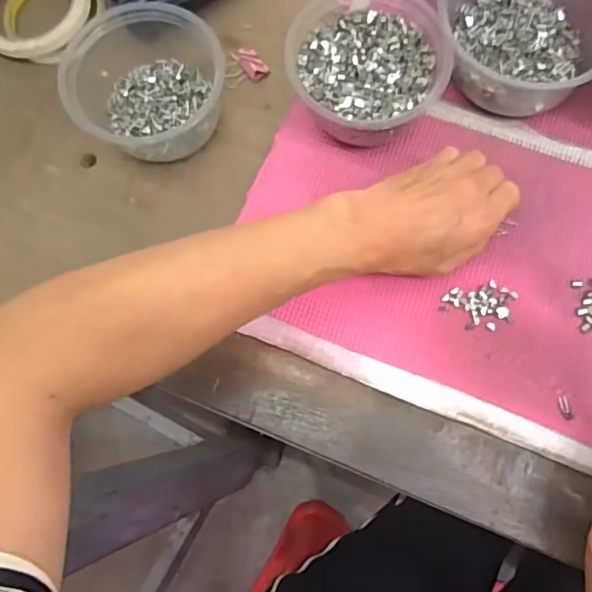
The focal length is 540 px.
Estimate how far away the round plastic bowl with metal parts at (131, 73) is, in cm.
41.3
